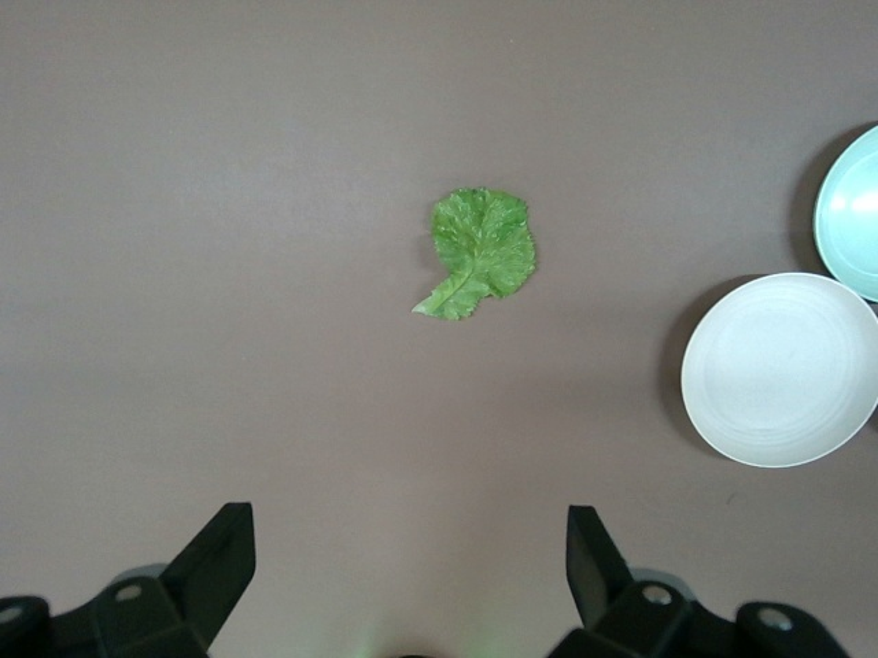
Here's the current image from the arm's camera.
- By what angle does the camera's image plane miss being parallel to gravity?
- 80 degrees
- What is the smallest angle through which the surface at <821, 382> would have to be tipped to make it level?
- 6 degrees
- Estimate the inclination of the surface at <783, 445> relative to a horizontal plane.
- 28 degrees
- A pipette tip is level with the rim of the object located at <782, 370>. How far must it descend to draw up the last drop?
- 2 cm
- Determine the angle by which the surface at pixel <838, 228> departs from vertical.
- 81 degrees
